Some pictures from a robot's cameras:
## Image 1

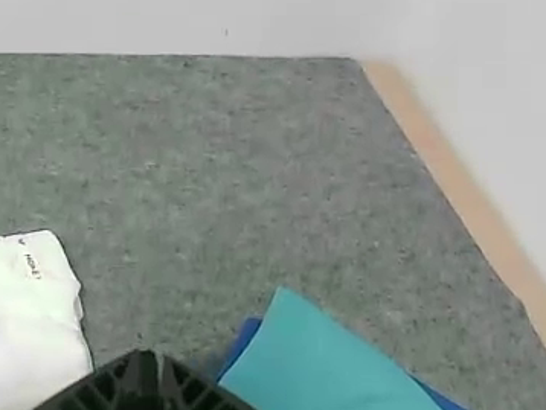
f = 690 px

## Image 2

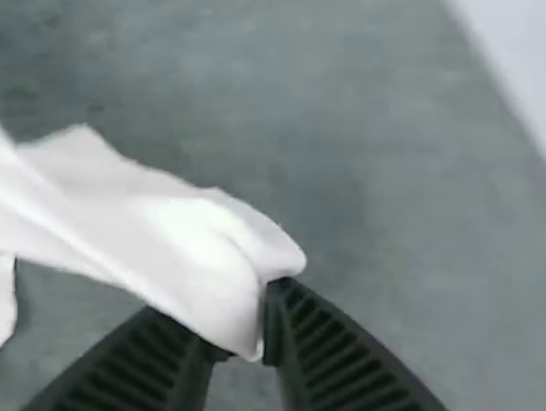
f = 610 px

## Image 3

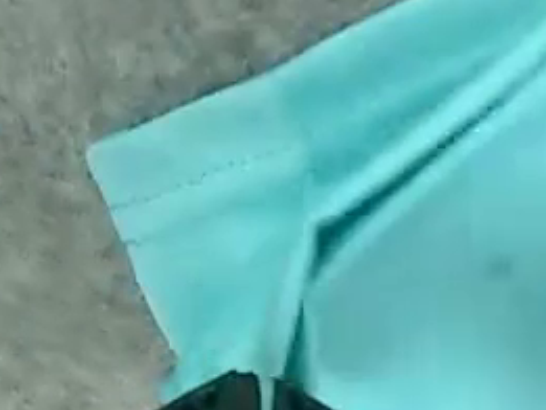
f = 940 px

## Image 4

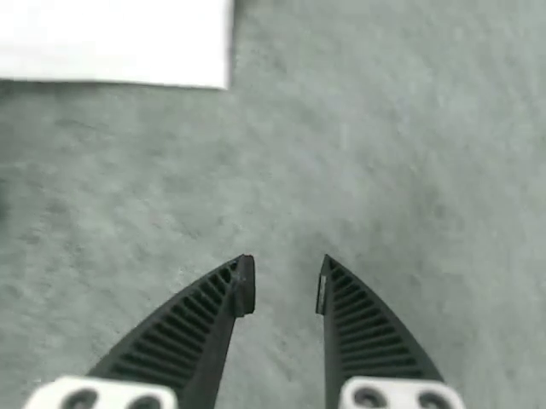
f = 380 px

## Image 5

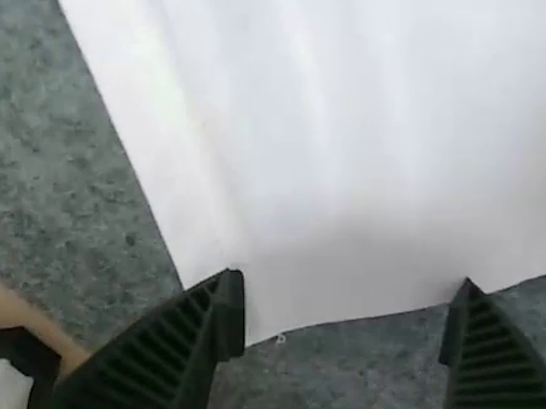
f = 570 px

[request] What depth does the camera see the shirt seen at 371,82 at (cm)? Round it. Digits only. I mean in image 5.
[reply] 11
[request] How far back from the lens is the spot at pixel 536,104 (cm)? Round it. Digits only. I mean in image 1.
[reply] 58
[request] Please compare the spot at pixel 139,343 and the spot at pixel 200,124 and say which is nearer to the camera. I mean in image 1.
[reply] spot at pixel 139,343
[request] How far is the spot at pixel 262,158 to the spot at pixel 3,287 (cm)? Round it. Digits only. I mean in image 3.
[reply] 6
